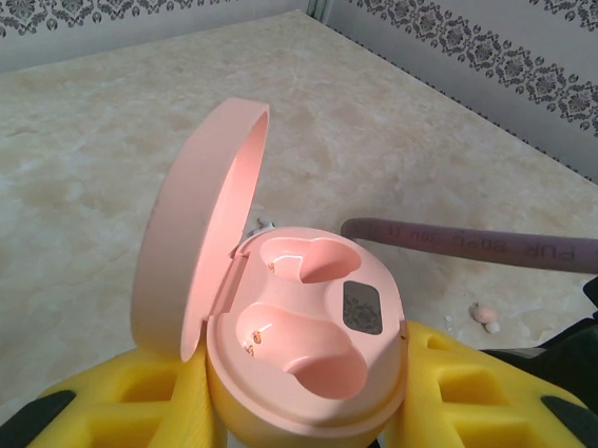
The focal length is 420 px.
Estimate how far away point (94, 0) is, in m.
0.541
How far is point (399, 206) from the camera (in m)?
0.495
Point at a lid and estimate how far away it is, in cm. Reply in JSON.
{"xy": [200, 210], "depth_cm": 5.6}
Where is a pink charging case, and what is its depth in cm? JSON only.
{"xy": [296, 310], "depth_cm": 8.4}
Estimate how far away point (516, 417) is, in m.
0.058
